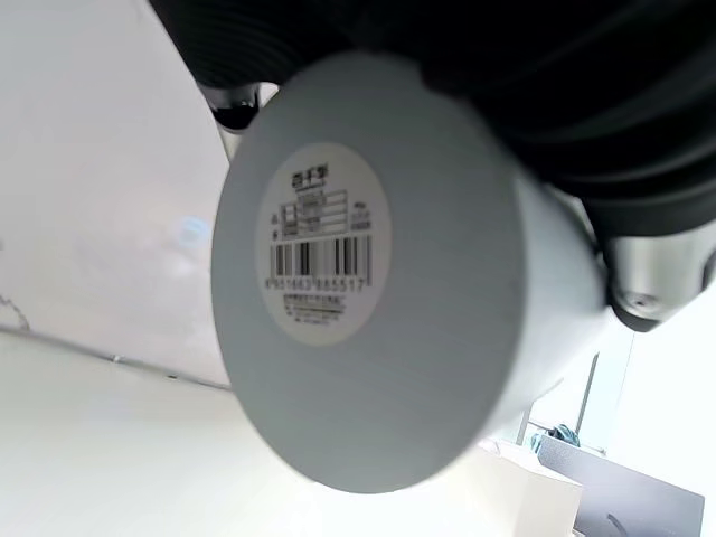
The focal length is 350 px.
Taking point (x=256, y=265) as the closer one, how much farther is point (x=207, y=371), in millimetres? 546 millimetres.
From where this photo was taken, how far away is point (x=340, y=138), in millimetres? 65 millimetres.
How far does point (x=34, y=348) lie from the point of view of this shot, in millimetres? 416 millimetres.
